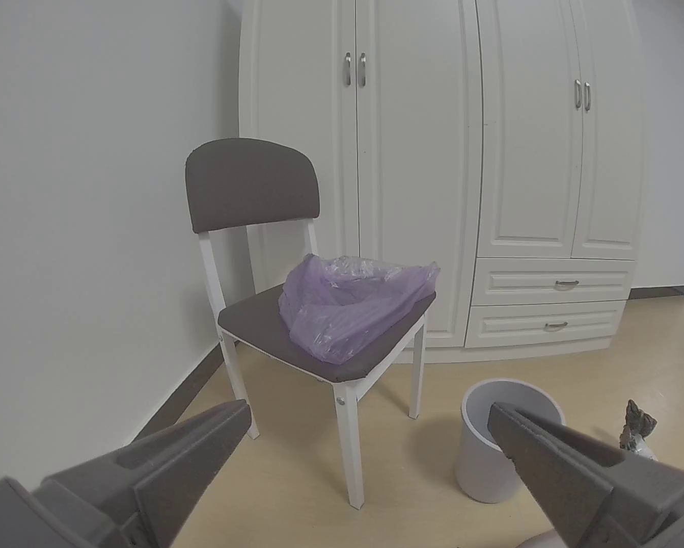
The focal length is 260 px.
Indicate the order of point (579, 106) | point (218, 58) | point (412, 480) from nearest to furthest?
1. point (412, 480)
2. point (579, 106)
3. point (218, 58)

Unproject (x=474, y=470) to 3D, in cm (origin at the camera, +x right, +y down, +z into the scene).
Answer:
(27.3, 42.2, 43.7)

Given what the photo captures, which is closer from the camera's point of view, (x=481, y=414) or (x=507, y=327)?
(x=481, y=414)

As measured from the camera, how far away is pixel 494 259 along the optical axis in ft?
2.698

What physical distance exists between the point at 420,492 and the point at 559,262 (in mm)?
892

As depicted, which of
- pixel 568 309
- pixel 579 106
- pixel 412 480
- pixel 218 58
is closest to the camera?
pixel 412 480

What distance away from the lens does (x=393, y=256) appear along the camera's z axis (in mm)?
872

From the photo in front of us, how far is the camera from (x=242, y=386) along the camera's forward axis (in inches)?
25.49

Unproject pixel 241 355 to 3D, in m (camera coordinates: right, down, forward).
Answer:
(-0.457, 0.362, 1.138)

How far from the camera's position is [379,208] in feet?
2.715

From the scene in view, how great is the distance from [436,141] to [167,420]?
1225 mm

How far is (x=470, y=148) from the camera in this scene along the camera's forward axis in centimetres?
72.4

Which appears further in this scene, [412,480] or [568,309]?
[568,309]

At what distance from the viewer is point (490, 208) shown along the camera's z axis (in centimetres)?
77.3

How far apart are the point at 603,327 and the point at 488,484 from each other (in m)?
0.971

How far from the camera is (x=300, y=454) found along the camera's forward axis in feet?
2.122

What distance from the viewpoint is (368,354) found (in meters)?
0.372

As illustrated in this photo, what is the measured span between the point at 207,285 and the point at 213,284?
0.016 m

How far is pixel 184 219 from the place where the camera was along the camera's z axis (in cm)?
87.1

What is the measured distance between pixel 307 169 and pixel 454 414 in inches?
34.59

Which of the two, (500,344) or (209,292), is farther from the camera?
(500,344)

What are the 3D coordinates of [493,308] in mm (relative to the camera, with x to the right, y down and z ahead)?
(557, 127, 877)

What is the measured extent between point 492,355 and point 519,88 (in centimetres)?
99.4
